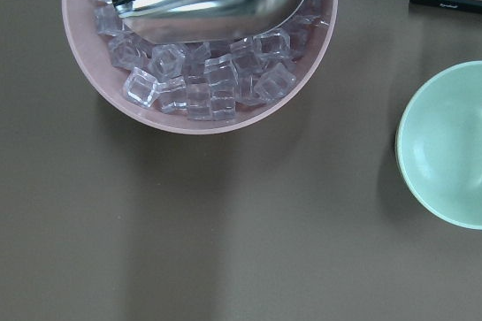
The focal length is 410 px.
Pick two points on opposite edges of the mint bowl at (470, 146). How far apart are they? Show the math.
Actual span ≈ 13.5 cm
Opposite edges: (466, 62), (466, 227)
Span in the image = 227 - 62 = 165 px
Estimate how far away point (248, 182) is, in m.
0.392
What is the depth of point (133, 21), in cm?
31.6
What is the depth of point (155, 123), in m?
0.301
